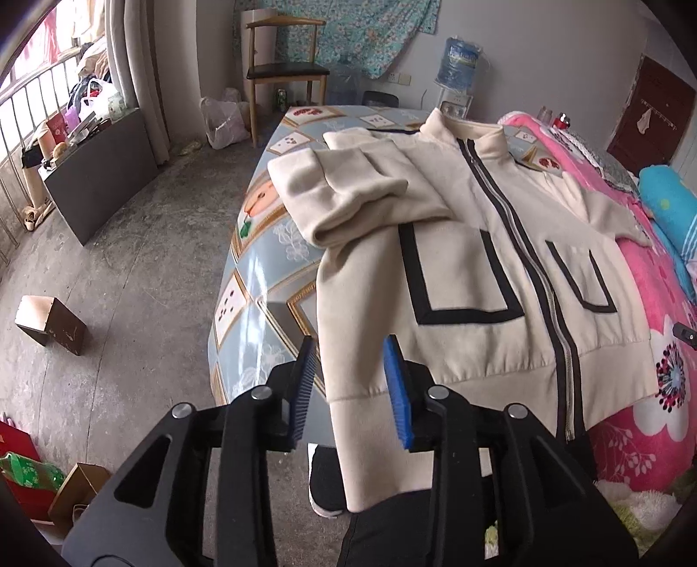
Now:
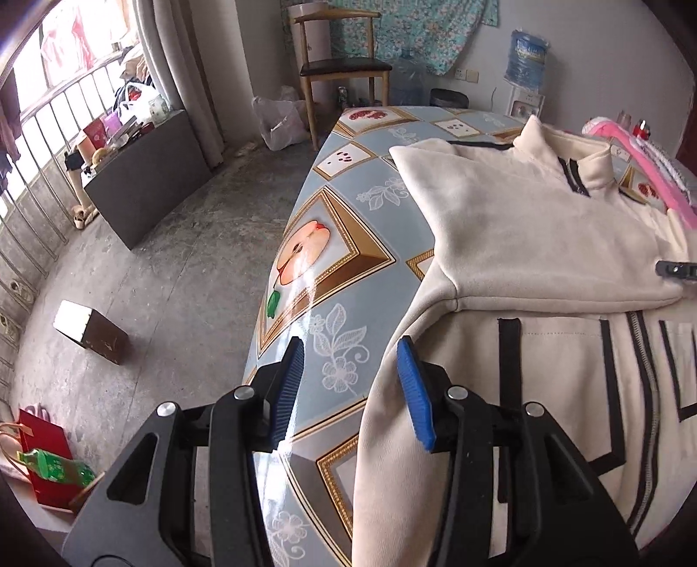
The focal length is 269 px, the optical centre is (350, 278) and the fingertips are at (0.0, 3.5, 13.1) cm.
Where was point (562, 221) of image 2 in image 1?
[455, 183]
